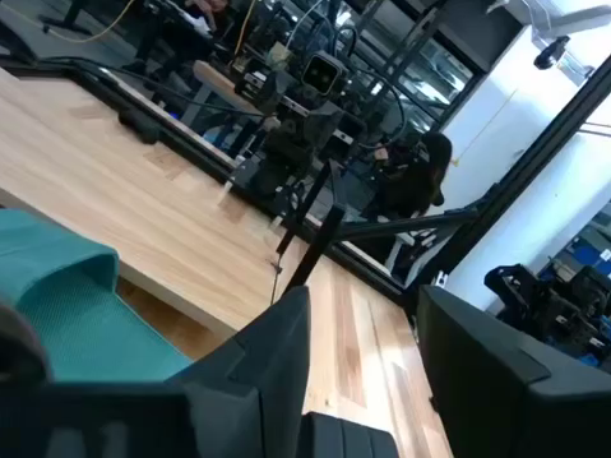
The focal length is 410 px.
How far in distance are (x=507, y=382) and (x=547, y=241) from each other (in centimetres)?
436.7

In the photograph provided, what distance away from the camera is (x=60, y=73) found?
2.218 feet

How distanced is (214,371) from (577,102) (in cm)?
80.1

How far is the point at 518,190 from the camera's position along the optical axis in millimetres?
722

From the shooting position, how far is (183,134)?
774 mm

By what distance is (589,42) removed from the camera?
144.83 inches

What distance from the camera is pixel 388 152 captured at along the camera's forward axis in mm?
2274

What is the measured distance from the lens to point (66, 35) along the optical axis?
3.73 m

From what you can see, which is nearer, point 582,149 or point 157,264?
point 157,264

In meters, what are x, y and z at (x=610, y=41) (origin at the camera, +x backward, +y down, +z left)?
(-3.582, -1.709, -2.776)

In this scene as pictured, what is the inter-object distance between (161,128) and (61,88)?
0.497 ft

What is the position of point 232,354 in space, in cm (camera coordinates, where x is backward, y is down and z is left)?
(-6.8, 2.0, 1.2)

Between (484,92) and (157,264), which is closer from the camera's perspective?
(157,264)

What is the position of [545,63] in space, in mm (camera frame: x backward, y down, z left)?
(-3881, -1617, -2339)

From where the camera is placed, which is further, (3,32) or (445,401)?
(3,32)

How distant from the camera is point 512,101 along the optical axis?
13.140 feet

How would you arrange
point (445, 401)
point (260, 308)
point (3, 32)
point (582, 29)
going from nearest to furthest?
1. point (445, 401)
2. point (260, 308)
3. point (3, 32)
4. point (582, 29)

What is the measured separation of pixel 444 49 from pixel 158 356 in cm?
442.3

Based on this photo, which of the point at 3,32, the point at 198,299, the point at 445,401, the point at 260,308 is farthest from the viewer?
the point at 3,32

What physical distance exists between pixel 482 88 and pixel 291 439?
4579 mm

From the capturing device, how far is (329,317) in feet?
1.89

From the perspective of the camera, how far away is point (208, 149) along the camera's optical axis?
0.80m

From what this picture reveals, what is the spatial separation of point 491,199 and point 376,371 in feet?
1.32
